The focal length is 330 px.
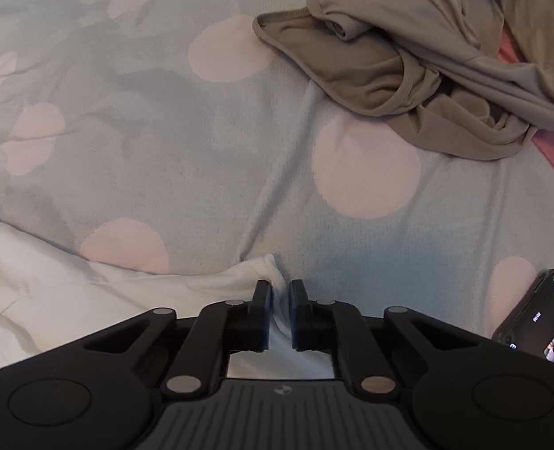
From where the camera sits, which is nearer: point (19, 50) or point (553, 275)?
point (553, 275)

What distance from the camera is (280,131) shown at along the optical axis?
20.6cm

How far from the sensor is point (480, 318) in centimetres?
17.4

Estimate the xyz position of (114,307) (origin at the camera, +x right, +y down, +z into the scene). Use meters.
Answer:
(-0.098, 0.051, 0.180)

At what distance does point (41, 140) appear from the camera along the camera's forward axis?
21.3 centimetres

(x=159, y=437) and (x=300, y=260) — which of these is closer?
(x=159, y=437)

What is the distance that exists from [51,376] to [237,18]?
0.908 ft

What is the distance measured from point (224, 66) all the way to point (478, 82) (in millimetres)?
183

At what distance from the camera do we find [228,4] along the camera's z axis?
0.801ft

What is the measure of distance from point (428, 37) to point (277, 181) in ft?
0.449

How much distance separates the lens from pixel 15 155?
0.691 ft

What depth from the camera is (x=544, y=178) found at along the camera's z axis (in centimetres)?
19.6

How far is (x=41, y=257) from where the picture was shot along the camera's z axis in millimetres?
188

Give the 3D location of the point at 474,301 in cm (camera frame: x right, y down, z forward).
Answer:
(12.2, 4.9, 17.7)

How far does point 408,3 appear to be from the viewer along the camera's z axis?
175mm

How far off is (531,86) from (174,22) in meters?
0.290

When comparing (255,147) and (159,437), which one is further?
(255,147)
